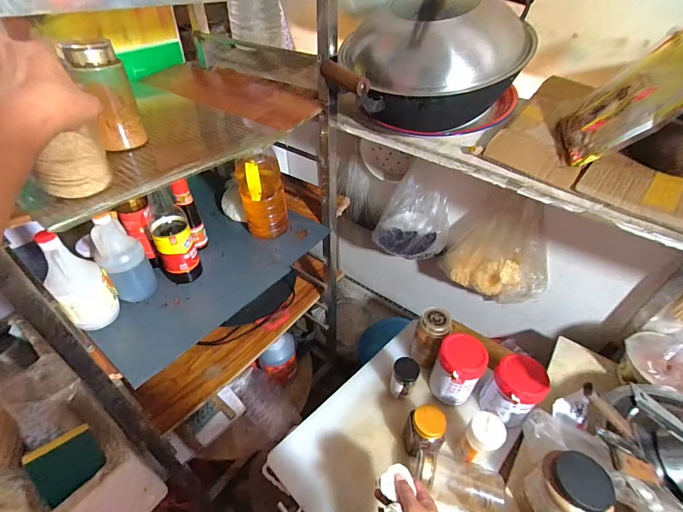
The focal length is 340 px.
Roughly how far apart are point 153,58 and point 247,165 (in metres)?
0.482

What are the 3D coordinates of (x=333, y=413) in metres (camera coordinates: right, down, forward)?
(-0.017, 0.349, 0.764)

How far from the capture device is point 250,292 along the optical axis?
80.0 cm

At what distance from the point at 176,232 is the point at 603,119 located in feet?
2.688

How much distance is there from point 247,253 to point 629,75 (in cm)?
83.6

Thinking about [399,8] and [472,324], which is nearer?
[399,8]

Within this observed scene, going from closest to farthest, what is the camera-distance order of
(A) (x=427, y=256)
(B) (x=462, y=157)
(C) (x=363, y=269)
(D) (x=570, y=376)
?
(B) (x=462, y=157)
(D) (x=570, y=376)
(A) (x=427, y=256)
(C) (x=363, y=269)

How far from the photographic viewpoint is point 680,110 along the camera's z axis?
494mm

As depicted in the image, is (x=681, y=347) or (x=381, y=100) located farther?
(x=681, y=347)

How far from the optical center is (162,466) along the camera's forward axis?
0.796 m

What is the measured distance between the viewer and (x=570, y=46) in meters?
0.745

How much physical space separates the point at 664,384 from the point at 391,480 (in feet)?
2.094

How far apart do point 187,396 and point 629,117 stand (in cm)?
111.6

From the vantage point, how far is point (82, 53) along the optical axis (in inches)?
19.04

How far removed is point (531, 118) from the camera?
27.29 inches

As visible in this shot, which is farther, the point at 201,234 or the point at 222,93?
the point at 222,93

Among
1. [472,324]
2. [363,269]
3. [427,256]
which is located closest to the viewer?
[427,256]

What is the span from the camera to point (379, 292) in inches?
60.14

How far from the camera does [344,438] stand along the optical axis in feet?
2.352

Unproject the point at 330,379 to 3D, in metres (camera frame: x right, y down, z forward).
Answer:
(-0.040, 0.465, 1.292)

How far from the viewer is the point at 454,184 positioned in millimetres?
935

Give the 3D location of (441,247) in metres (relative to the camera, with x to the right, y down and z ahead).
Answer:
(0.309, -0.026, 1.068)

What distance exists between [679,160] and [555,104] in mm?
255
